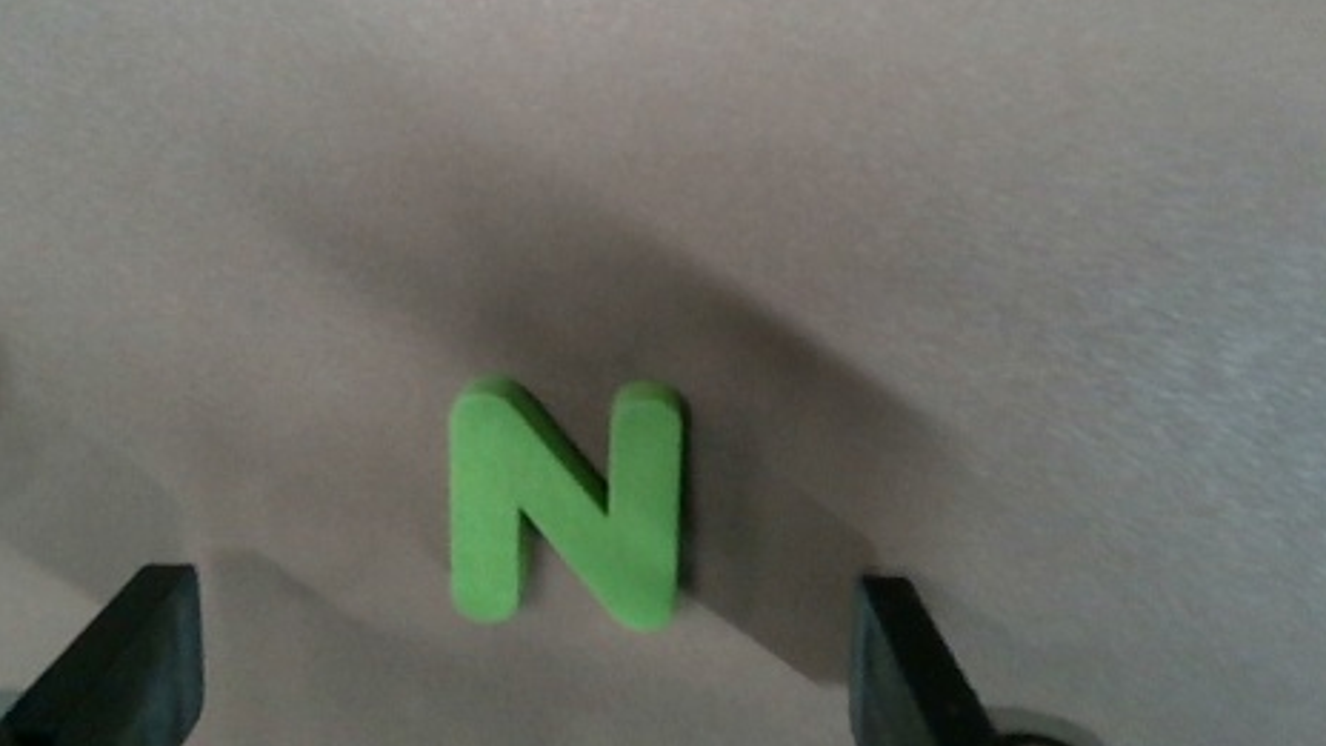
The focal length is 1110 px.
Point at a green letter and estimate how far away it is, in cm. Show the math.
Location: (515, 470)
Edge pixels: (454, 502), (679, 506)
Span in the image = √((679 − 454)² + (506 − 502)²) = 225 px
Physical span ≈ 2.9 cm
Depth = focal length × physical span / span in the image = 1110 × 2.9 / 225 = 14.3 cm
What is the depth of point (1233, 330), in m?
0.139
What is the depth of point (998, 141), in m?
0.137
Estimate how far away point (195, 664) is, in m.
0.150
